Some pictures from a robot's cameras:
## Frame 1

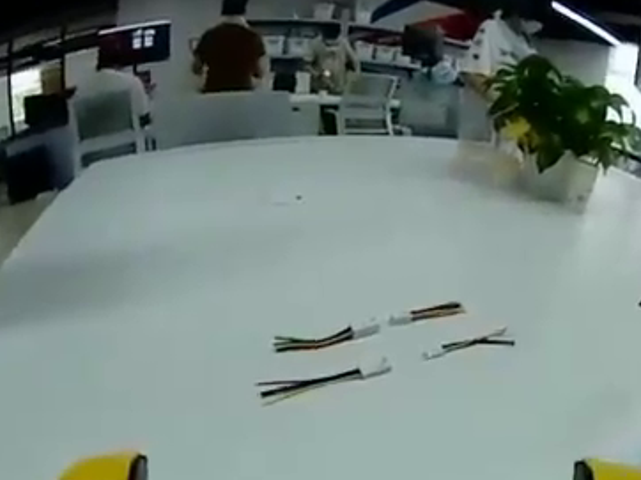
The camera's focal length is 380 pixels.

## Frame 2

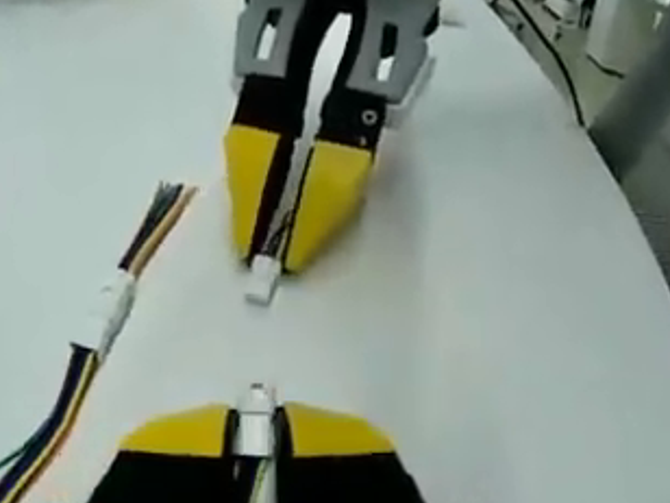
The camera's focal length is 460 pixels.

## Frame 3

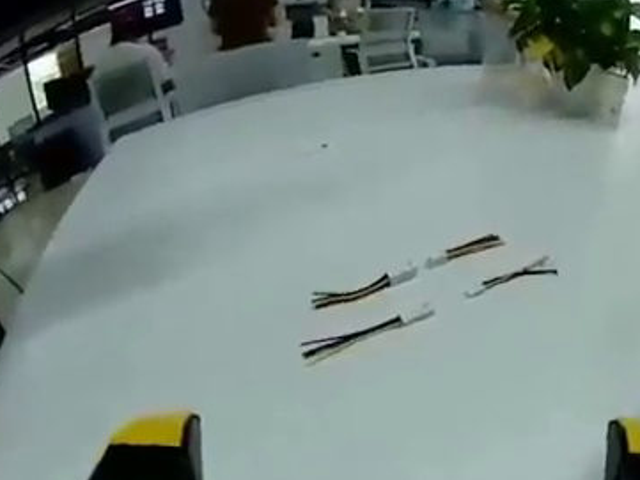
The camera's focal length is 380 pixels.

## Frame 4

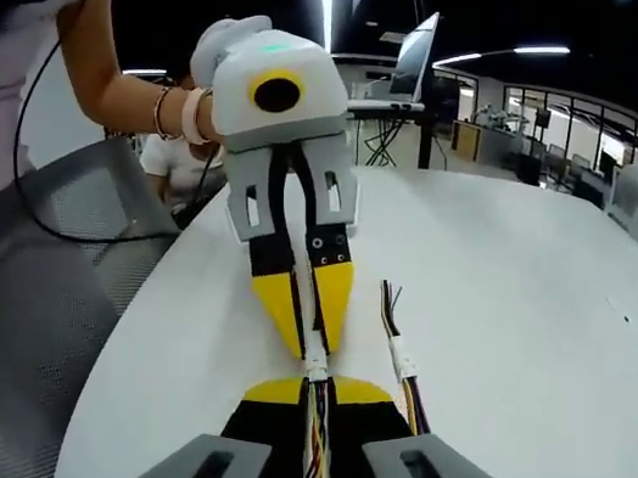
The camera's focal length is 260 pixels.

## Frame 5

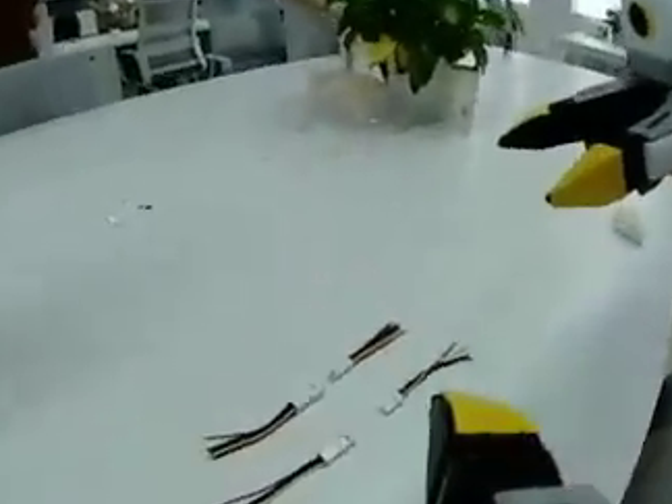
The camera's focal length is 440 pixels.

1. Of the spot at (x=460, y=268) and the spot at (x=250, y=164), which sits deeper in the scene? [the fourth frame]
the spot at (x=460, y=268)
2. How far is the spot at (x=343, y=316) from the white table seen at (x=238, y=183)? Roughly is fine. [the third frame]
0.3 metres
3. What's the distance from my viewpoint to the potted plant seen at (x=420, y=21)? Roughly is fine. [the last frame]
0.7 metres
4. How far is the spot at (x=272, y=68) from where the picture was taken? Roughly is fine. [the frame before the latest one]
0.1 metres
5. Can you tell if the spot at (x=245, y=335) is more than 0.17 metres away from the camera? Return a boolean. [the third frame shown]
true
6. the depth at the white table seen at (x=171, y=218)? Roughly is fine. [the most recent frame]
0.5 metres
